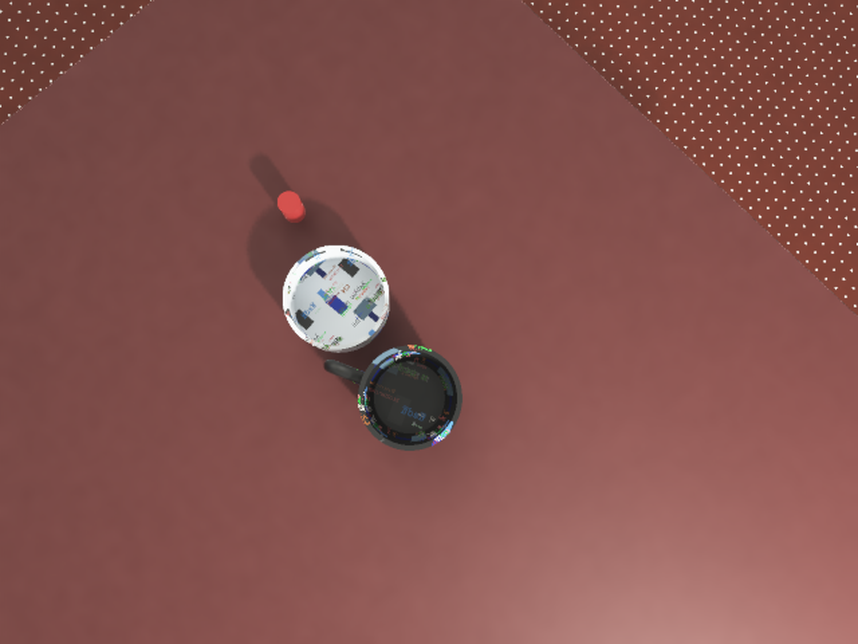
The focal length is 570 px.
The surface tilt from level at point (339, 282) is 0°.
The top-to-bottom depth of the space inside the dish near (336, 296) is 2.9 cm.
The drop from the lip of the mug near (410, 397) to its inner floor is 5.4 cm.
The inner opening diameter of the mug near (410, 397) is 6.7 cm.
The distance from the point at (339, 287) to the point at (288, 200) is 8.1 cm.
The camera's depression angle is 82°.
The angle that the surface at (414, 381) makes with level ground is 0°.
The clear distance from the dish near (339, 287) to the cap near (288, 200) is 3.7 cm.
